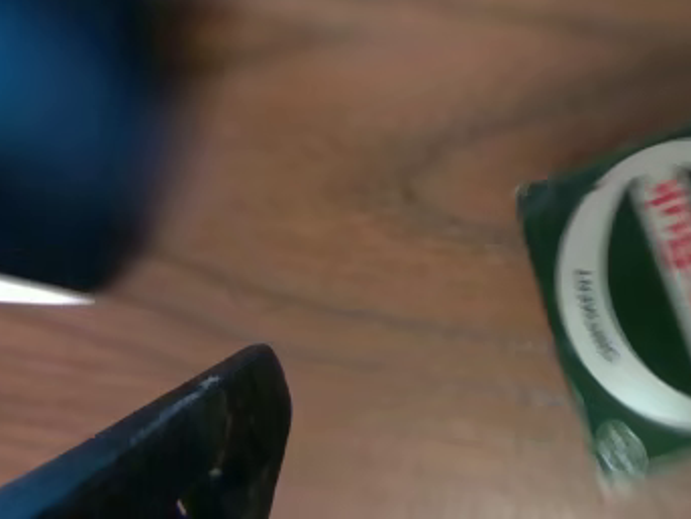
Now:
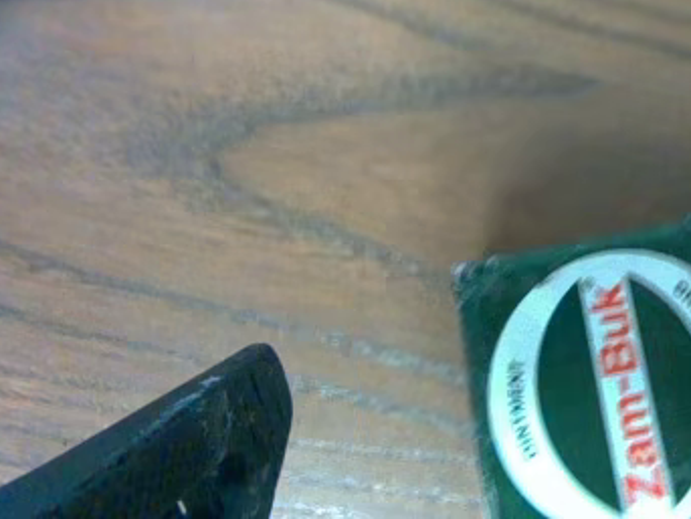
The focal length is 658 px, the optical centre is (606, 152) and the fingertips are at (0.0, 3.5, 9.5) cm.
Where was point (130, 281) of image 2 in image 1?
[353, 309]
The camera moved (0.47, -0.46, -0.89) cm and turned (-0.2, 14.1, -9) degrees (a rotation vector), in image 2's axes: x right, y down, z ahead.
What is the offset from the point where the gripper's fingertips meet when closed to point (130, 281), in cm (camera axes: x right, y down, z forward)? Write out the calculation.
Same point in image 1: (353, 309)
Lens distortion: small, but the parallax is too slight for a reliable depth
Depth: about 15.9 cm
Right of the camera: about -11.7 cm
Down from the camera: about 3.2 cm
Offset = (right, down, depth) - fingertips = (-11.7, 3.2, 15.9) - (0.0, 3.5, 9.5) = (-11.7, -0.3, 6.4) cm
If I closed now, would that point be between the fingertips? no
